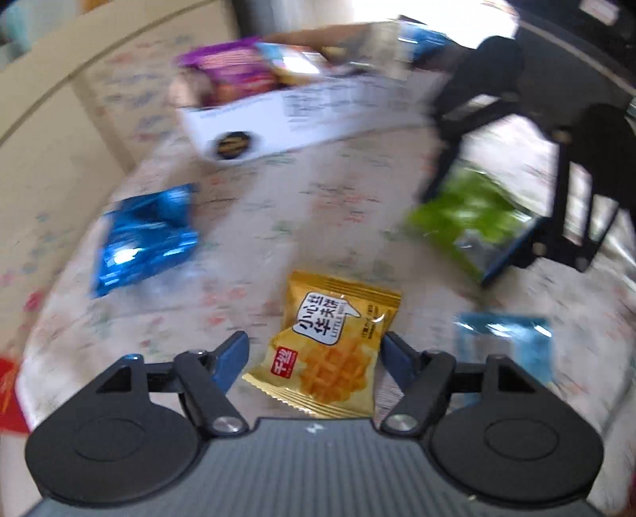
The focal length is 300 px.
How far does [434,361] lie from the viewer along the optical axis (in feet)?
0.304

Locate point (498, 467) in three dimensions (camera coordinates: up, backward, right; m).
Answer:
(-0.039, -0.039, 0.036)

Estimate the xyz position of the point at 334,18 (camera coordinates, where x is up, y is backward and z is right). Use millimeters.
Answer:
(479, -420, 39)

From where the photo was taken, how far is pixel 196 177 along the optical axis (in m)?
0.258

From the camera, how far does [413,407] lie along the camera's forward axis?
0.214 feet

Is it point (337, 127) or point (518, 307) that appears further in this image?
point (337, 127)

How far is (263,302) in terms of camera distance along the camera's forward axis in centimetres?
18.3

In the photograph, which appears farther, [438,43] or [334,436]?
[438,43]

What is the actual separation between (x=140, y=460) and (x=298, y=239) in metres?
0.174

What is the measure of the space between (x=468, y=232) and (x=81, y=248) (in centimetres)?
35.6

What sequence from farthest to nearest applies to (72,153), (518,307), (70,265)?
(70,265) > (72,153) > (518,307)

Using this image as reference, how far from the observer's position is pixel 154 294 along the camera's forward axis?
19.6cm

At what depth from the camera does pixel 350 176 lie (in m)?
0.229

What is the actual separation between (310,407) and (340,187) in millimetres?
161

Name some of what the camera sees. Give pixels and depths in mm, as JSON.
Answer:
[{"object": "light blue packet", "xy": [509, 346], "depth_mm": 141}, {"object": "yellow waffle packet", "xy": [334, 342], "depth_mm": 143}, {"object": "dark blue foil packet", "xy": [143, 239], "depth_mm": 176}, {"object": "white snack box", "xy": [278, 123], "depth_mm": 228}, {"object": "green packet", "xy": [469, 215], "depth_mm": 182}, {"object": "flowered tablecloth", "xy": [258, 223], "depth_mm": 216}]

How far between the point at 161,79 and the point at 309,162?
0.239 m

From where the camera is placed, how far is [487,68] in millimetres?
126

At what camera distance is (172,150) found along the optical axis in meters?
0.300
